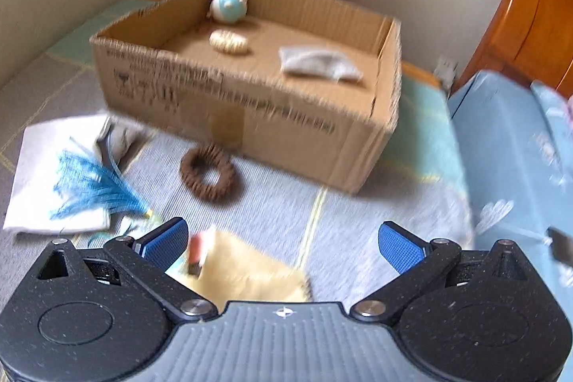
To slide the blue-white plush ball at column 228, row 6 away from the grey pouch at column 317, row 64, which way should I push it, right or left, from the camera's view? -> left
Would a camera move just long enough to touch the blue-white plush ball at column 228, row 6 be too short to touch the brown scrunchie at column 208, row 172? -> no
From this camera angle, which side of the grey pouch at column 317, row 64 should you avoid searching to find the brown scrunchie at column 208, row 172: left or right? -> right
If the image were rotated 180 degrees, which side would the blue tassel at column 92, row 186 be on, right or left? -> right
